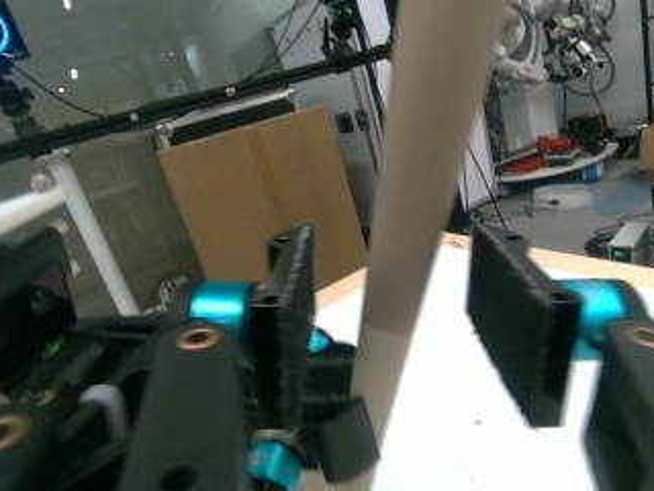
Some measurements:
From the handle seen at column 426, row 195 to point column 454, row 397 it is 0.34 metres.
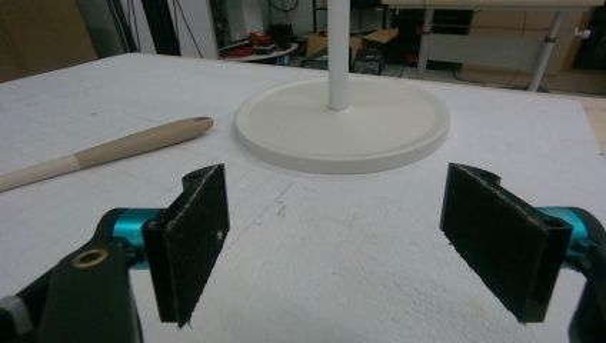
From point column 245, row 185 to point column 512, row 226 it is 0.18 metres.
